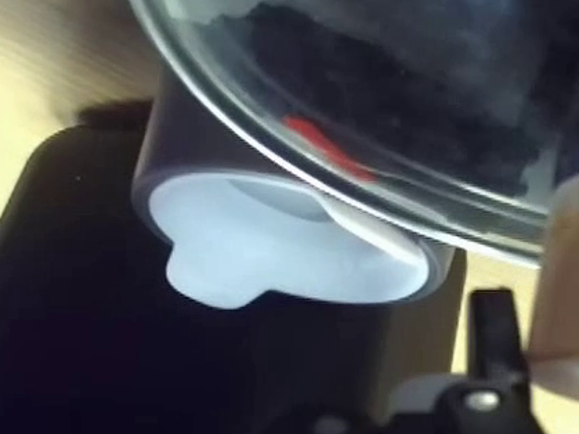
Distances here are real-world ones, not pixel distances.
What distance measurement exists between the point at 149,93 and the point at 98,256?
2.70 inches

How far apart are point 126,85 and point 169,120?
129 millimetres

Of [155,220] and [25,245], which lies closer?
[155,220]

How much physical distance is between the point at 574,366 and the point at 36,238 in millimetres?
276

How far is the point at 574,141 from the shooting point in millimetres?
155

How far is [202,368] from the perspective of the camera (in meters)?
0.33

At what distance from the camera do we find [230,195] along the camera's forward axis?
11.76 inches

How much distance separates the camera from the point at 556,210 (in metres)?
0.15

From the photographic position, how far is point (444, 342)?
0.36 metres

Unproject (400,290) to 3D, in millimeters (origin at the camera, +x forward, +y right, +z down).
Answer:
(296, 33, 22)

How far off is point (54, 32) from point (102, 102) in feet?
0.15

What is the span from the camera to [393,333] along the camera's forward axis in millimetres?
333

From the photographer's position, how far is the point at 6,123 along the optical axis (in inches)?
17.79

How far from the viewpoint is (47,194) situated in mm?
393

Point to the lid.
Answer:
(350,7)

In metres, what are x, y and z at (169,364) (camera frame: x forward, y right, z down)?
(0.329, -0.037, 0.047)
